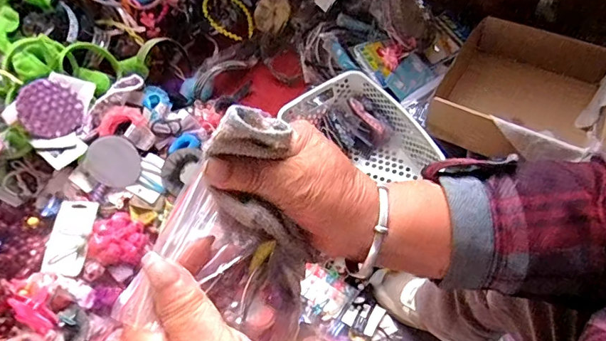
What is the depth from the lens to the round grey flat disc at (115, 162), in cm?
81.0
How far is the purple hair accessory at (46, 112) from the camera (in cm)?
77.3
